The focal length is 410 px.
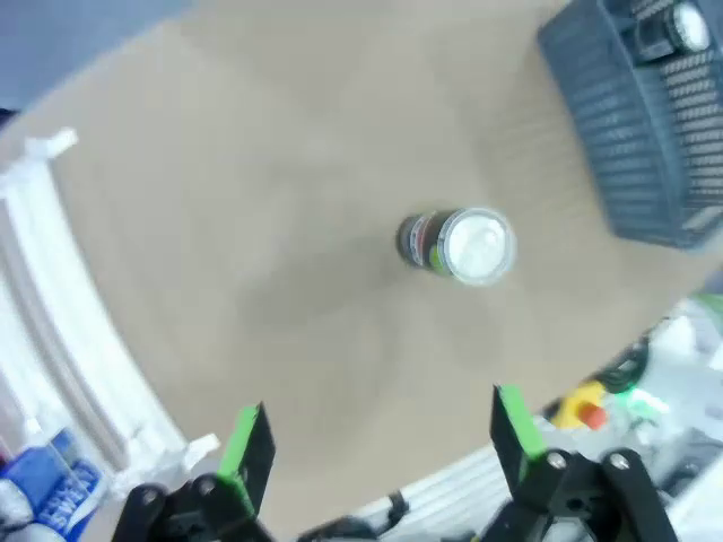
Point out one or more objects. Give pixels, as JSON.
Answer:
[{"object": "can", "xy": [463, 243]}]

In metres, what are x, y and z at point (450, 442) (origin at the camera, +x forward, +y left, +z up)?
(0.455, -0.095, -0.177)

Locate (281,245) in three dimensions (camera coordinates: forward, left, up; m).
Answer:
(0.385, 0.085, 0.045)

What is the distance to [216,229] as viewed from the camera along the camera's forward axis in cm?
37.1

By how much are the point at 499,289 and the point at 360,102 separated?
0.248 m

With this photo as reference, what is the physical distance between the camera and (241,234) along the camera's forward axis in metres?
0.376

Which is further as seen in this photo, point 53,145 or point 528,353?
point 528,353

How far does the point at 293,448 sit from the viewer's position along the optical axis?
418mm

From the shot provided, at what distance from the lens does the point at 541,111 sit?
41.3 centimetres

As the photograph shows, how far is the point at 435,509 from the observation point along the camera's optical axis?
2.064ft

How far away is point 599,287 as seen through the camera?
1.524 feet

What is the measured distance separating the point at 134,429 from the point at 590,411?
0.627 meters

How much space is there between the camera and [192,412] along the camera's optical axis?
0.391 meters

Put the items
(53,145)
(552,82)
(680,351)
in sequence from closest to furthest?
1. (53,145)
2. (552,82)
3. (680,351)

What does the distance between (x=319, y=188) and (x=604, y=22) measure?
1.091 feet

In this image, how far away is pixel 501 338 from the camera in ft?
1.464

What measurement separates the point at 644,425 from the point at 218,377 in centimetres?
78.0

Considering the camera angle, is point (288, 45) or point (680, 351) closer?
point (288, 45)
